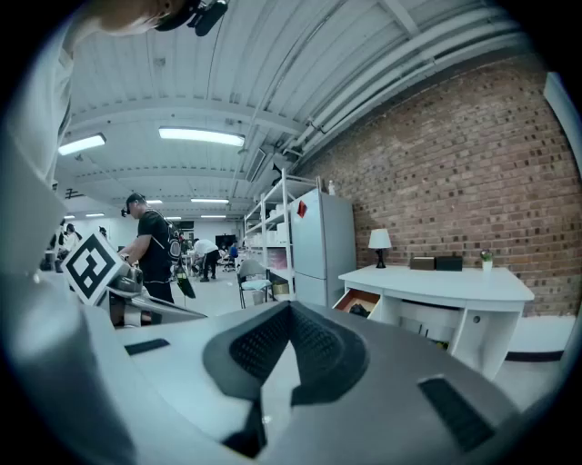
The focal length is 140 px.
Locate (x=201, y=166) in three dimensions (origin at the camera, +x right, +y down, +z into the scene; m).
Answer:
(-2.117, -1.550, 2.659)

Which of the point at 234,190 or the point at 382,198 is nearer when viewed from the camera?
the point at 382,198

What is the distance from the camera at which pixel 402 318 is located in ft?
3.155

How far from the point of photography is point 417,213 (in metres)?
0.965

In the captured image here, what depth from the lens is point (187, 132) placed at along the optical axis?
1.289 m

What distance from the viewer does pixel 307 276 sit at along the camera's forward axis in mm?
1390

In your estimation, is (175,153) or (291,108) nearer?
(291,108)

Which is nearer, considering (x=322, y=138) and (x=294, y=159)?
(x=322, y=138)

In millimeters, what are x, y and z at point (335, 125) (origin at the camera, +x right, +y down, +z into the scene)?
(561, -1419, 1491)

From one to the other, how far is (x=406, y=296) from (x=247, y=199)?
467.5 cm

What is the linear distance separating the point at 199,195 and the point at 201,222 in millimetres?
937

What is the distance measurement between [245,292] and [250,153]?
2926 mm

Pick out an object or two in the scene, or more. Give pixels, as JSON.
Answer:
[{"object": "drawer", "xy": [359, 304]}]

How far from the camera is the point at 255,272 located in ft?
6.973

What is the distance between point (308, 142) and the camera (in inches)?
73.22

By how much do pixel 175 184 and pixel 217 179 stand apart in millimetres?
1323

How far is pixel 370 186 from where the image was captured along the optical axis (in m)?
1.375

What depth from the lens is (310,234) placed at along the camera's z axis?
1.337 meters
